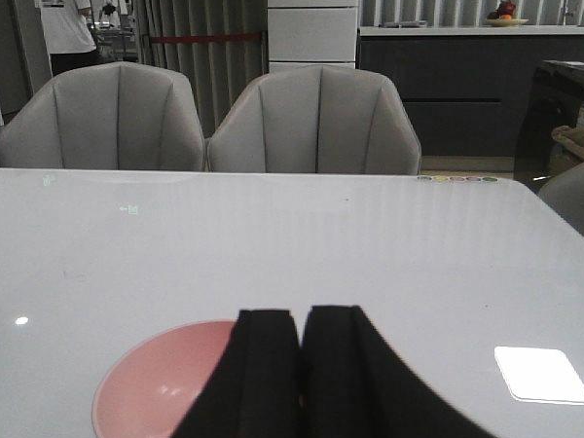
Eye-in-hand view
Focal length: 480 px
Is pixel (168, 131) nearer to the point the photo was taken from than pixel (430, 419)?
no

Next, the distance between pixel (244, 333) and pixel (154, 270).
Roughly 47.9cm.

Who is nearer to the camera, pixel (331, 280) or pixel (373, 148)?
The nearer one is pixel (331, 280).

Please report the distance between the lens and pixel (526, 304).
Looks like 48.7cm.

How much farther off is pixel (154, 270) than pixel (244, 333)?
Roughly 45.4cm farther from the camera.

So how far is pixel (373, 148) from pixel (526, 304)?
Around 65.8cm.

